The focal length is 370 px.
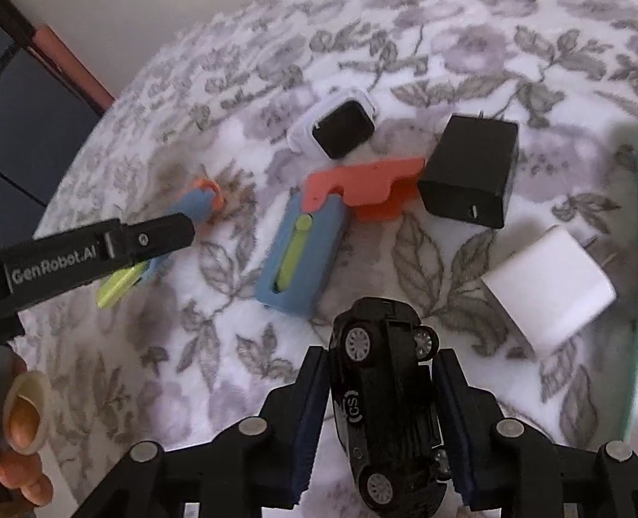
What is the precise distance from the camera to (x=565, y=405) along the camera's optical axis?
0.119m

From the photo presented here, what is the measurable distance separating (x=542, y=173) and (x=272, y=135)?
20.6 cm

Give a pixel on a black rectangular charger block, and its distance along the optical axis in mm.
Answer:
[469,180], 152 mm

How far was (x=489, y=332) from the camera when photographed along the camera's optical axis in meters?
0.148

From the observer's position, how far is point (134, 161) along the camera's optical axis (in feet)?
1.373

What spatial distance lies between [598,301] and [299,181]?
0.630ft

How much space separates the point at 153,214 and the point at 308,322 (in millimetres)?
218

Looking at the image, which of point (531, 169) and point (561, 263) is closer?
point (561, 263)

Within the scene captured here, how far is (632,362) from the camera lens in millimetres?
100

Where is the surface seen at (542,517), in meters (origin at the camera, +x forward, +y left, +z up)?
(0.044, -0.037, -0.046)

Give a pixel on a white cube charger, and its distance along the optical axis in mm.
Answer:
(551,297), 118 mm

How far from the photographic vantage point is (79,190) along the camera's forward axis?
1.688 feet

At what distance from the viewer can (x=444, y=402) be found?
0.294 feet

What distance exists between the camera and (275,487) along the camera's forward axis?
66 millimetres

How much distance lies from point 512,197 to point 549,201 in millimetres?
20

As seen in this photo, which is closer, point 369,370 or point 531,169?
point 369,370

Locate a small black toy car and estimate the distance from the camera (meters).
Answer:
(388,408), 0.096 meters

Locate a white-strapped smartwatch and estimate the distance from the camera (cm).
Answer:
[337,126], 22.1 cm

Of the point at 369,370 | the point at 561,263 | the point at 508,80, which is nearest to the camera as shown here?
the point at 369,370

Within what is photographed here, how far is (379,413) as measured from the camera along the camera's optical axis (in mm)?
96

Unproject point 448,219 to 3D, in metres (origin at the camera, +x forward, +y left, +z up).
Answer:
(0.181, -0.066, 0.021)
